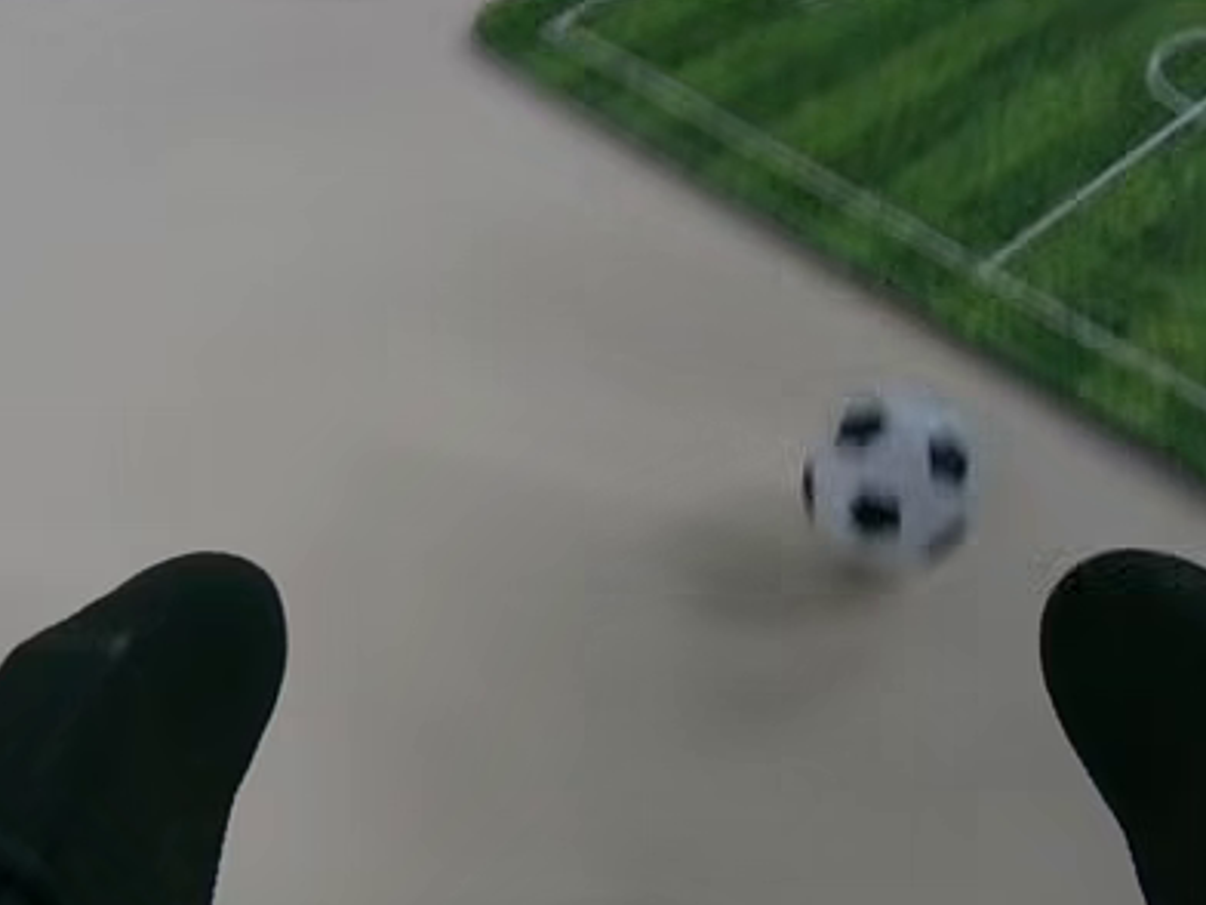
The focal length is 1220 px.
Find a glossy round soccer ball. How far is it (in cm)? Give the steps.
Pixel: (887, 484)
Edge pixels: (804, 478), (976, 478)
Size in the image = 976 - 804 = 172 px
Physical size ~ 2.3 cm
Depth = focal length * physical size / size in the image = 1220 * 2.3 / 172 = 16.3 cm
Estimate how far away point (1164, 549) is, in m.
0.167
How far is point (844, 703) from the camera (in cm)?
15.1
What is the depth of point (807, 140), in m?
0.235
